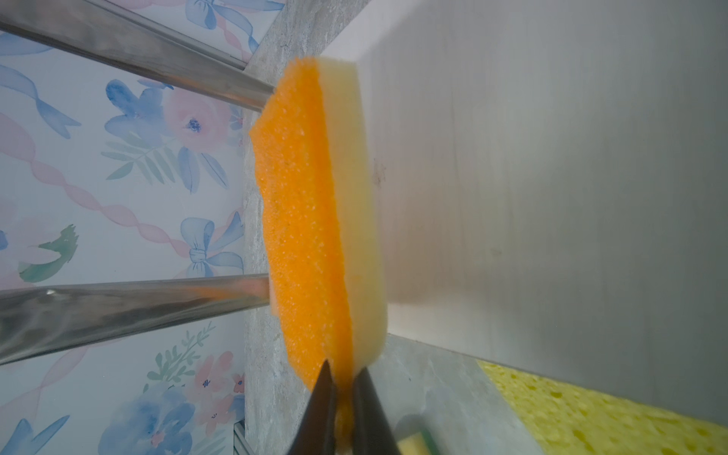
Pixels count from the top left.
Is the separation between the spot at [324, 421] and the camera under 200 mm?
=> yes
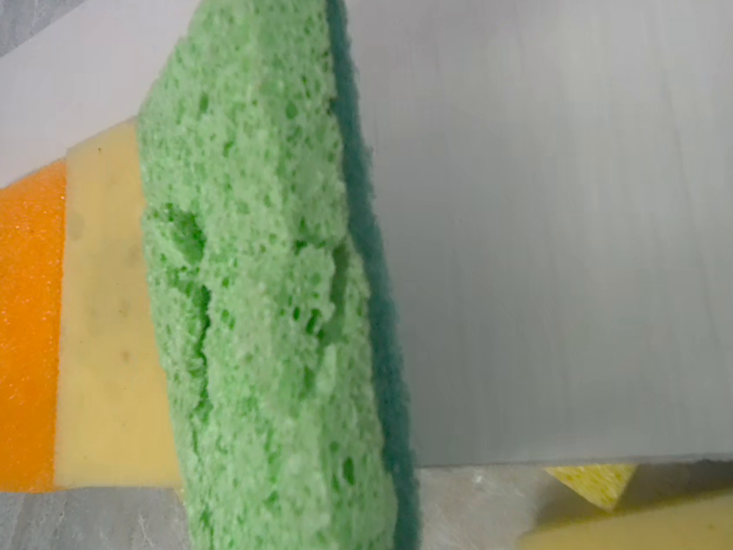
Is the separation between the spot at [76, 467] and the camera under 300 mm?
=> yes
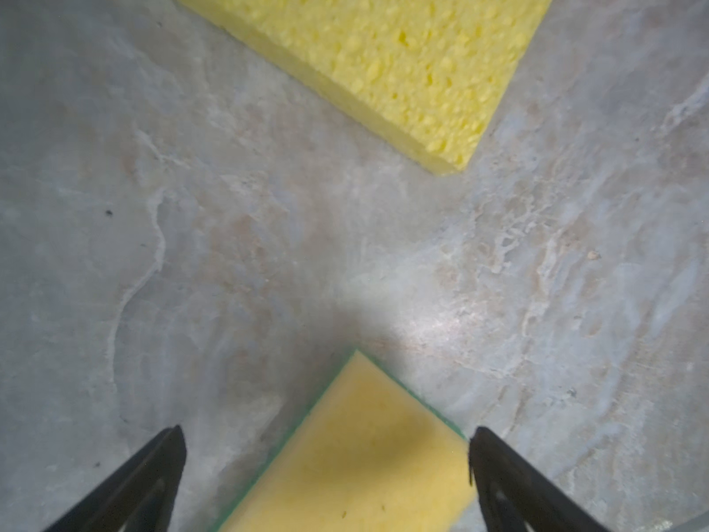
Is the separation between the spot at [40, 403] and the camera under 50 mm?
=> no
